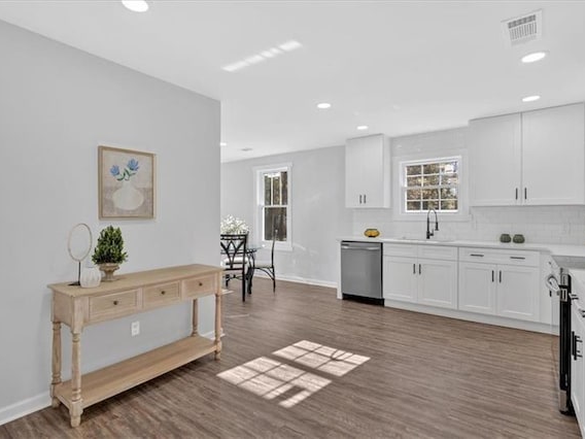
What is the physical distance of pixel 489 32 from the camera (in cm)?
248

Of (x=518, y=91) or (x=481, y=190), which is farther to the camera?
(x=481, y=190)

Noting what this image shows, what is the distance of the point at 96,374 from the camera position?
264cm

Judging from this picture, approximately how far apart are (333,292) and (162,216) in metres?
3.66

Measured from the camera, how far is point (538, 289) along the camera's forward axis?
4042 millimetres

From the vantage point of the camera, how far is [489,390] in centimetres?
274

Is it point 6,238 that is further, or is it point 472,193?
point 472,193

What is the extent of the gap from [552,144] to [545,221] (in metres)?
0.96

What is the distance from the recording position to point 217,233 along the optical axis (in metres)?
3.83

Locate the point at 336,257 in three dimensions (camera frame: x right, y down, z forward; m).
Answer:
(0.78, 0.68, 6.43)

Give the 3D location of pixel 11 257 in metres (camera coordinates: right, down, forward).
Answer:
(-1.84, 0.25, 2.30)

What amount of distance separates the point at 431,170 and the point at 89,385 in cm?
503

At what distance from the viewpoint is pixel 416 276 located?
4.87 m

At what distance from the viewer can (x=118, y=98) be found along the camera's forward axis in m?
2.92

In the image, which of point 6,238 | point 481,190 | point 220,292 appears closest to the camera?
point 6,238

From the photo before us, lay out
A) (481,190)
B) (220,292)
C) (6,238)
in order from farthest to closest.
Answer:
(481,190), (220,292), (6,238)

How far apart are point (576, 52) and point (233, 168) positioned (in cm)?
629

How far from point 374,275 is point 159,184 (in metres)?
3.33

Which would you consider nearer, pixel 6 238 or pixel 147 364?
pixel 6 238

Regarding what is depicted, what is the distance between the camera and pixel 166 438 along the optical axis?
6.94ft

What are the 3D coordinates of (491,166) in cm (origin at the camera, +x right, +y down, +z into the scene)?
(253, -68, 459)

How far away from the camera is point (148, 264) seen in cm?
313

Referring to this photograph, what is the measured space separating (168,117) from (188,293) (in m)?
1.63
